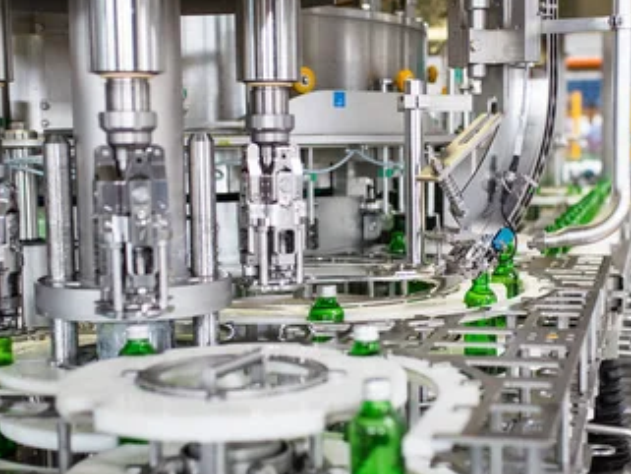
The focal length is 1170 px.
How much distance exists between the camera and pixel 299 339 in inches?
101

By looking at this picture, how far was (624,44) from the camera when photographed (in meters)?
2.67

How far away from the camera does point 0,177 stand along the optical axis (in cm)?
231

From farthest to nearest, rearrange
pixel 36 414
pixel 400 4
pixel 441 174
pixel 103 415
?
pixel 400 4 > pixel 441 174 > pixel 36 414 > pixel 103 415

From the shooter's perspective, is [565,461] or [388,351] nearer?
[565,461]

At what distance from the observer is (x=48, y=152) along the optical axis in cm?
236

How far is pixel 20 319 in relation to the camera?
2.35m

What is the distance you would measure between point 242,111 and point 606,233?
6.25 ft

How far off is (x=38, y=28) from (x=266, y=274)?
2227 millimetres

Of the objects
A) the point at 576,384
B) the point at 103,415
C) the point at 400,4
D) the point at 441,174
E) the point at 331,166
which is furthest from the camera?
the point at 400,4

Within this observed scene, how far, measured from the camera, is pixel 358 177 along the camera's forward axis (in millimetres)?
4331

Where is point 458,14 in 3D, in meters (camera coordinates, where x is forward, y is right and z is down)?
(3.34, 0.41, -0.63)

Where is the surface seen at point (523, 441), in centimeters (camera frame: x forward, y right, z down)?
(150, 27, 26)

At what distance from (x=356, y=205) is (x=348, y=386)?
8.60ft

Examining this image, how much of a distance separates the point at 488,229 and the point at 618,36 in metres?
0.84

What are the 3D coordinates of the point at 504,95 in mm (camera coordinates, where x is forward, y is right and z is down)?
(3338, 538, -403)

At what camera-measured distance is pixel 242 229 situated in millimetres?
2519

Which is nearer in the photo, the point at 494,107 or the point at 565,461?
the point at 565,461

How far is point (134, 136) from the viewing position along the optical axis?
210 centimetres

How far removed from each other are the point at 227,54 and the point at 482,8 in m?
1.10

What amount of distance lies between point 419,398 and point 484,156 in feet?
4.20

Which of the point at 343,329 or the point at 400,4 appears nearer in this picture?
the point at 343,329

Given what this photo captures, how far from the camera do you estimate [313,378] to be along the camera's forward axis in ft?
5.76
